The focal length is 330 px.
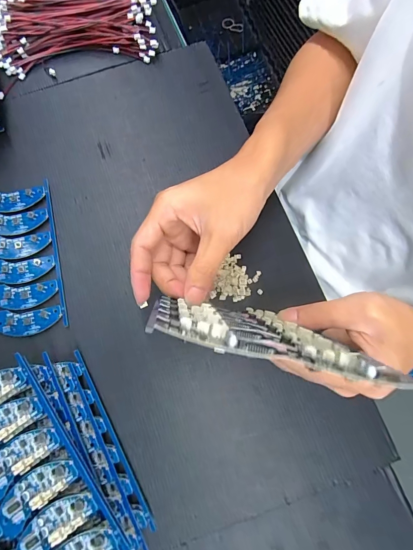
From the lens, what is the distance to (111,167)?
0.35 meters

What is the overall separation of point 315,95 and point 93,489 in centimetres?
36.6

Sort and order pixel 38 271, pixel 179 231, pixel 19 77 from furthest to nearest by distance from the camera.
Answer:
pixel 19 77, pixel 38 271, pixel 179 231

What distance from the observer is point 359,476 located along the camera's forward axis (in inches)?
13.08

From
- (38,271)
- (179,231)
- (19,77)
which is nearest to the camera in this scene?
(179,231)

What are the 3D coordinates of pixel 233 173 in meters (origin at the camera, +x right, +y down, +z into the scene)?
(0.018, -0.080, 0.244)

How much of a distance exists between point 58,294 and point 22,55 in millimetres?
297

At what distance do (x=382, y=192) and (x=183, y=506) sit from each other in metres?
0.36

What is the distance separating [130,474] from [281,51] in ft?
4.25

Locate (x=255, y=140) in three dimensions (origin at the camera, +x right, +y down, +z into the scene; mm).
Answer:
(36, -110, 258)

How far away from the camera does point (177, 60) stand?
0.38m

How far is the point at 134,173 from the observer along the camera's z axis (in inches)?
13.94

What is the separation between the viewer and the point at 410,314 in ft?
0.85

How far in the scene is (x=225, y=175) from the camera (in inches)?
9.62

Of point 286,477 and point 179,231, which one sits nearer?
point 179,231

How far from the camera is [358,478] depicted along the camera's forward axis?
33.1cm

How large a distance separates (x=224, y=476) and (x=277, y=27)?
1328mm

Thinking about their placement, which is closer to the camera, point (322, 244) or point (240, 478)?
point (240, 478)

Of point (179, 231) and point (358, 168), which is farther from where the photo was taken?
point (358, 168)

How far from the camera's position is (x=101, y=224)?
33.8 cm

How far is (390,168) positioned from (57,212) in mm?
339

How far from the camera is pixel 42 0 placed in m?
0.34

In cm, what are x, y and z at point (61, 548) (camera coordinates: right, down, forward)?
(-10.5, 18.7, 24.0)
